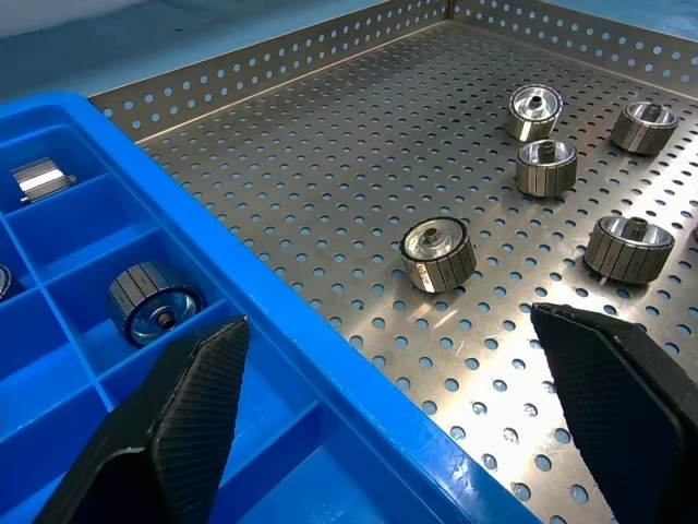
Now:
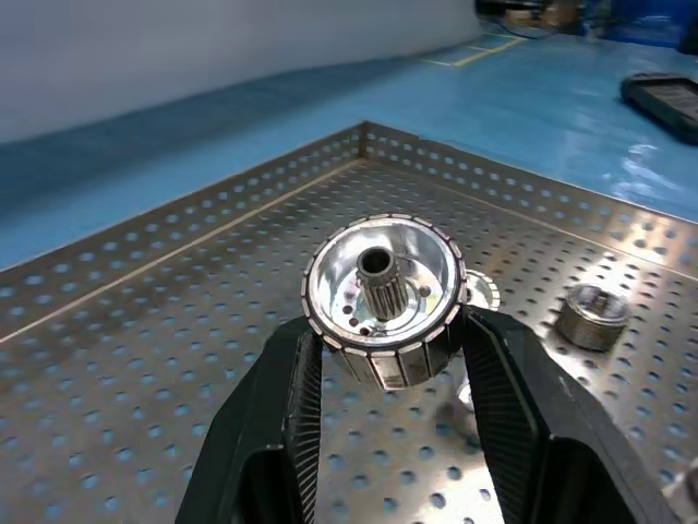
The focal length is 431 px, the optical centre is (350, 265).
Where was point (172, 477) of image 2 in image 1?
[312, 204]
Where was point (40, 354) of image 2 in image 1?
[206, 135]
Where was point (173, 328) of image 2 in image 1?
[300, 125]
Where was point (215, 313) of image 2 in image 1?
[330, 119]
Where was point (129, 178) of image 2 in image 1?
[245, 27]
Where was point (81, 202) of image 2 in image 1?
[210, 43]
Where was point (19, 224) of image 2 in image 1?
[166, 56]
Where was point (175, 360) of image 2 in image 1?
[303, 145]
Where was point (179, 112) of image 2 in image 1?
out of view
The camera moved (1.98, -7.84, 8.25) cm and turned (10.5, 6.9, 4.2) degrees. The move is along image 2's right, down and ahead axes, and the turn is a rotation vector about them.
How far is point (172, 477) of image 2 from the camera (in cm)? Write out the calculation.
Match in image 1: (312, 204)
Lens distortion: small
With the camera's turn undone = (312, 204) rotated by (-10.5, -6.9, -4.2) degrees = (258, 288)
Disparity in y = 288 - 477 = -189 px
Pixels from centre = 288 - 265 = 23 px
Depth = (focal length * move down - pixels from centre * move ahead) / disparity = (431 * (-7.84) - 23 * 8.25) / (-189) = (-3379.04 - 189.75) / (-189) = -3568.79 / (-189) = 18.9 cm
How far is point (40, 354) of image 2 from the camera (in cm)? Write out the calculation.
Match in image 1: (206, 135)
Lens distortion: small
With the camera's turn undone = (206, 135) rotated by (-10.5, -6.9, -4.2) degrees = (145, 226)
Disparity in y = 226 - 354 = -128 px
Pixels from centre = 226 - 265 = -39 px
Depth = (focal length * move down - pixels from centre * move ahead) / disparity = (431 * (-7.84) - (-39) * 8.25) / (-128) = (-3379.04 - (-321.75)) / (-128) = -3057.29 / (-128) = 23.9 cm
